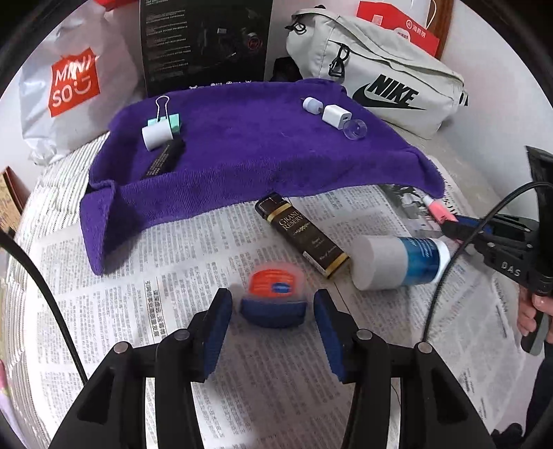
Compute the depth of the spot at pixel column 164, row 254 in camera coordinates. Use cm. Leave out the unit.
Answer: 13.4
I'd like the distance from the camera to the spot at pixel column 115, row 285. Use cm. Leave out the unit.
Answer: 11.3
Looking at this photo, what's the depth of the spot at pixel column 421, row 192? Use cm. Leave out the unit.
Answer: 21.3
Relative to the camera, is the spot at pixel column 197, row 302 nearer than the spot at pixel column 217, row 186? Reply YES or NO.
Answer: YES
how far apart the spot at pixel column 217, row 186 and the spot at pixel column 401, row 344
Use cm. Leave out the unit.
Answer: 16.8
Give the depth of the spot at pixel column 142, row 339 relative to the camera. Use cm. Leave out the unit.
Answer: 9.6
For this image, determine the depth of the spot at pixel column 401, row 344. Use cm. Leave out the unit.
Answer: 10.8
